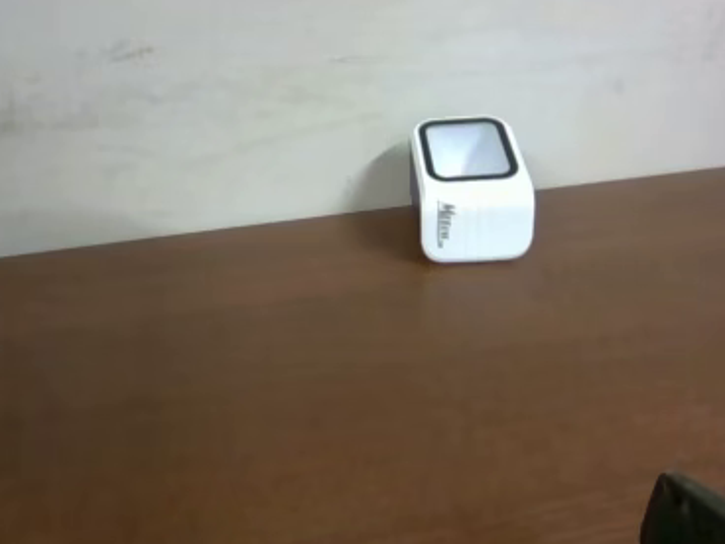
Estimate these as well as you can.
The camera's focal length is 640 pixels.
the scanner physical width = 9 cm
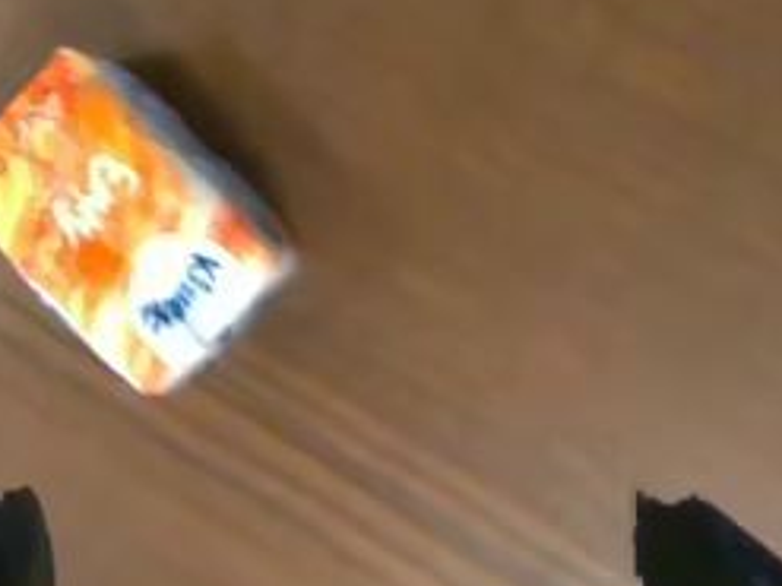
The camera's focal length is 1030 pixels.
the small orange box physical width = 6 cm
